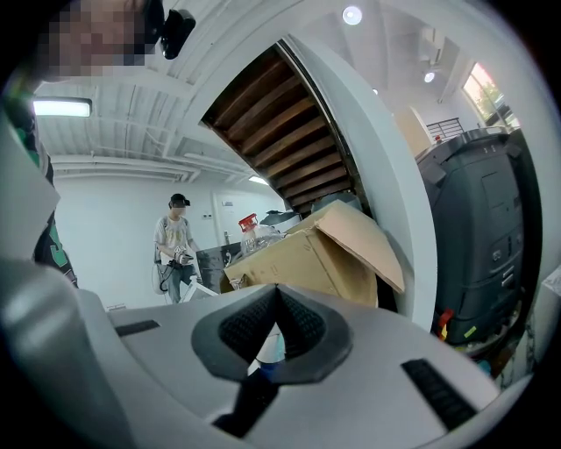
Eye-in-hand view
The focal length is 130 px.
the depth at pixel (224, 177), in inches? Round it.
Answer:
123
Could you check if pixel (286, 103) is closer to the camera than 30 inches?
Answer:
no
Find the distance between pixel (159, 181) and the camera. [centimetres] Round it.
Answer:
200
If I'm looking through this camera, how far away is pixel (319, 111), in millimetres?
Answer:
1222
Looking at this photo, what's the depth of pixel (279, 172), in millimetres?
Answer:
2061
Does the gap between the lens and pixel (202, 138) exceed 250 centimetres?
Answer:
no
